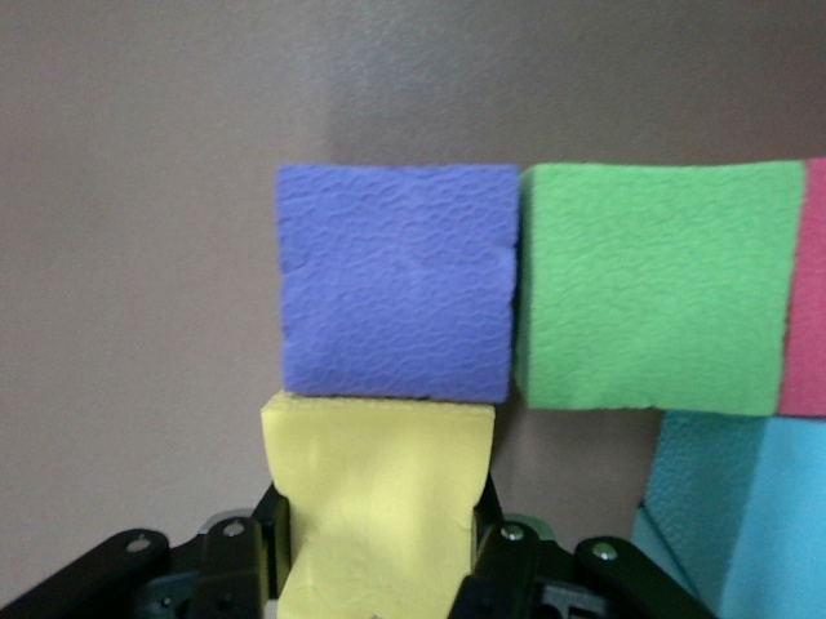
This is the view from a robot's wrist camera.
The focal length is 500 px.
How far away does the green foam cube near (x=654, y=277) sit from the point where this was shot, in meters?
0.116 meters from the camera.
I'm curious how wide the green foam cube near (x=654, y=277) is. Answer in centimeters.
It's about 6.1 centimeters across.
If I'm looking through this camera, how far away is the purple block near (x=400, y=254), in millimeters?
Its depth is about 119 millimeters.
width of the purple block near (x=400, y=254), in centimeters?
Somewhere near 5.6 centimeters.
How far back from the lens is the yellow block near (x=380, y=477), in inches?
It's about 5.0 inches away.
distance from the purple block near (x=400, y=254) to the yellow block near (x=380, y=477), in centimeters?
Best guess: 5.7 centimeters.
